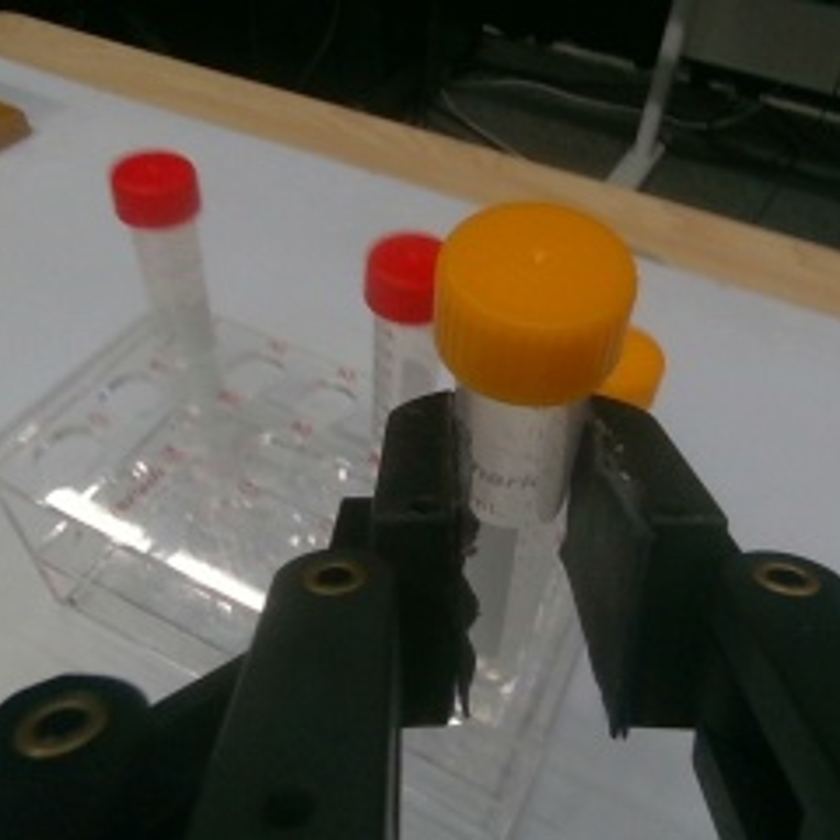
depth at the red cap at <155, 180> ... 7.2 in.
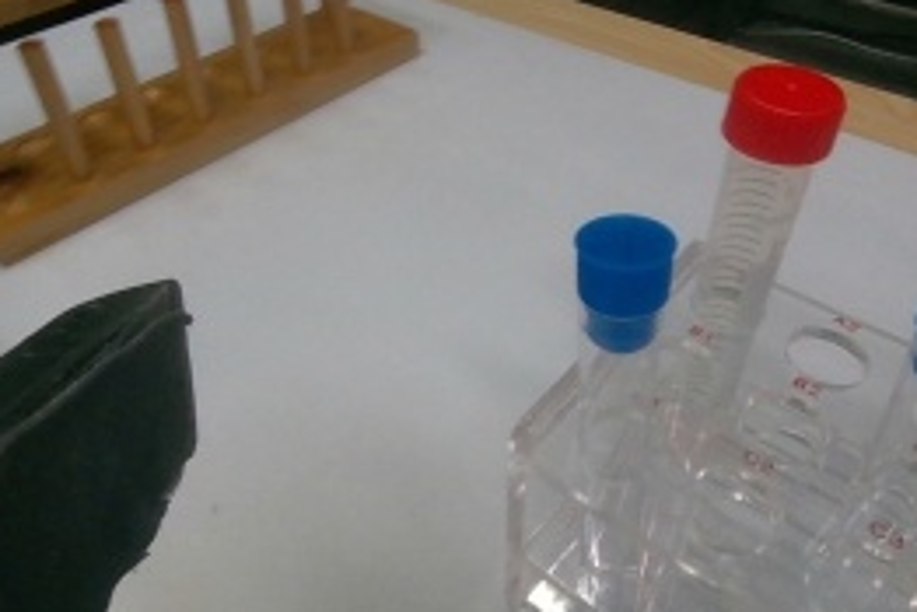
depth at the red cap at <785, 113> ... 5.3 in.
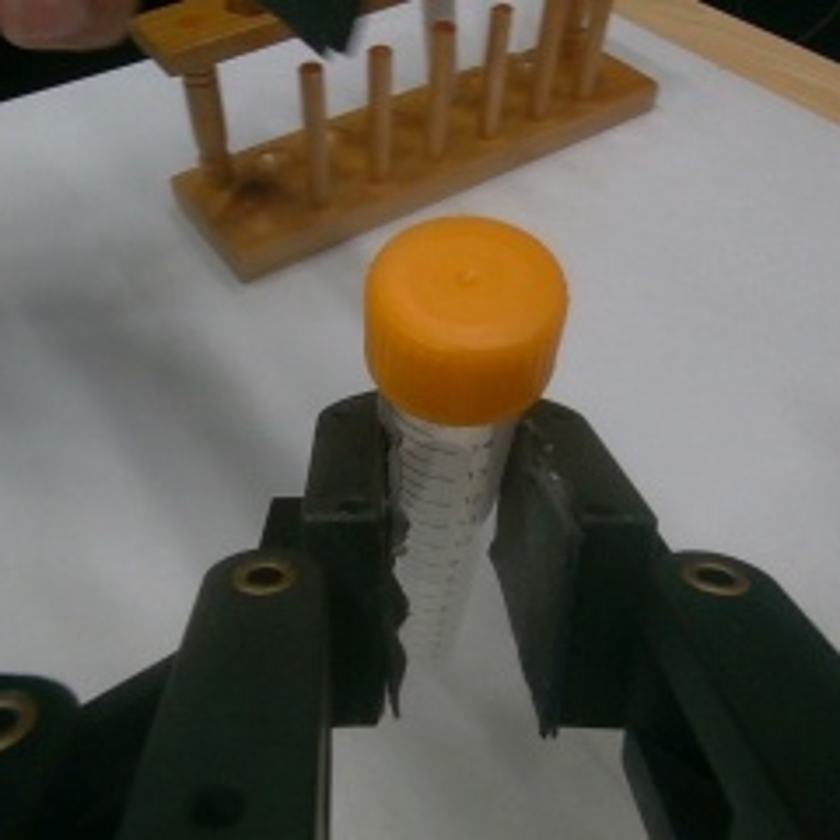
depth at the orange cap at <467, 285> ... 2.5 in.
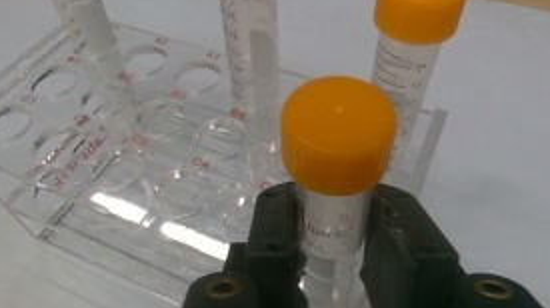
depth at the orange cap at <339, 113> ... 2.5 in.
